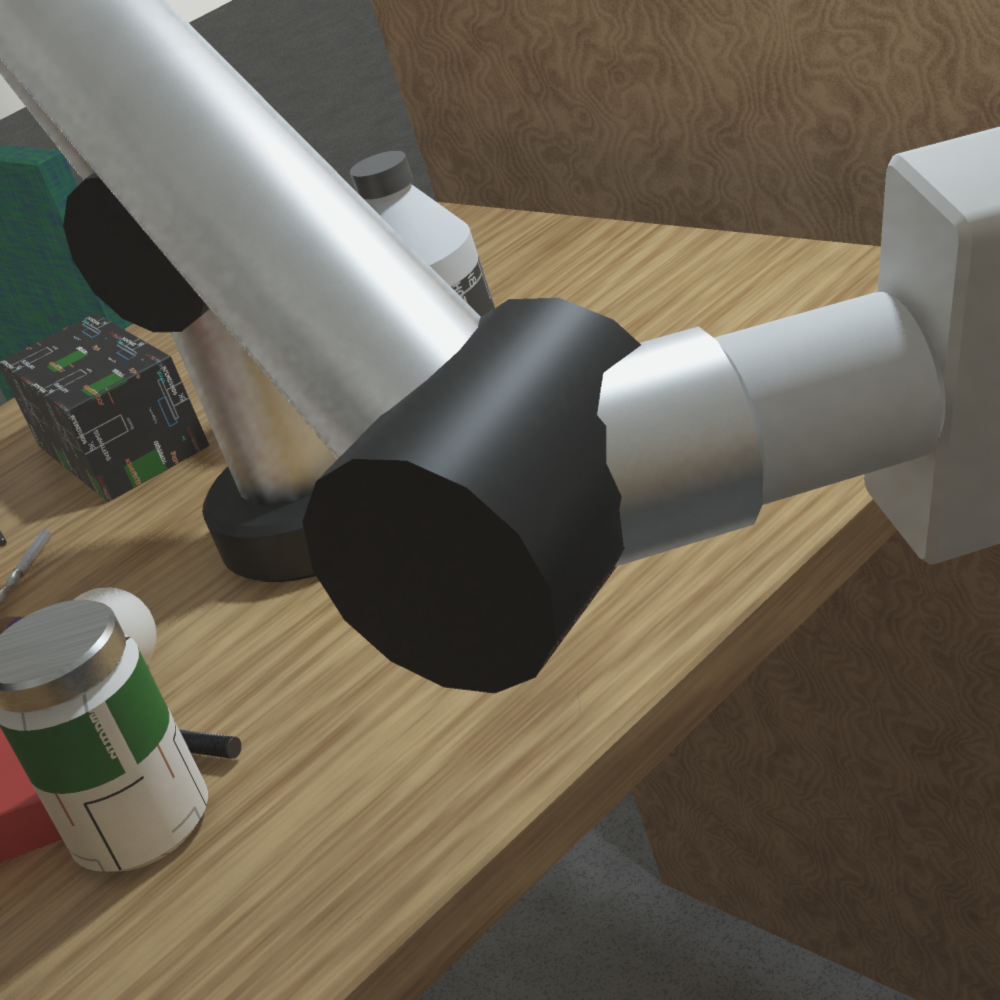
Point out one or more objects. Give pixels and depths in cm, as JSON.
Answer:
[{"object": "box", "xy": [105, 405], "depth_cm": 100.0}]

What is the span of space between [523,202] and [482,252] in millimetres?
203

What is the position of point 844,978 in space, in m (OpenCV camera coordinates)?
(0.330, 0.458, 1.660)

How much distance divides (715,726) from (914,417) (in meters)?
1.108

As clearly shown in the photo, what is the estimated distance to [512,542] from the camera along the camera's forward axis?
0.458 m

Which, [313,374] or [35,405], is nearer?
[313,374]

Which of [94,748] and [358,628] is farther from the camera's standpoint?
[94,748]

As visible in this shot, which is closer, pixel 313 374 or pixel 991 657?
pixel 313 374

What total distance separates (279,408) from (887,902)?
932 millimetres

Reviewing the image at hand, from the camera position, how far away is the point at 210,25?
5874mm

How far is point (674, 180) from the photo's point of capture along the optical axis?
4.052 feet

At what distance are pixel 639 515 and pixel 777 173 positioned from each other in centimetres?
71.9

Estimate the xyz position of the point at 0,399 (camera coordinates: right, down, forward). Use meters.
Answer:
(-1.022, -0.206, 3.550)

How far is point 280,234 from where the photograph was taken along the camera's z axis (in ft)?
1.798

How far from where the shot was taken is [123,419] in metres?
1.009

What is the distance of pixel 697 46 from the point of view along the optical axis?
1150mm

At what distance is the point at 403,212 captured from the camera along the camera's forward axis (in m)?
0.887

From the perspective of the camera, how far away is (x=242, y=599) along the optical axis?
2.888 feet
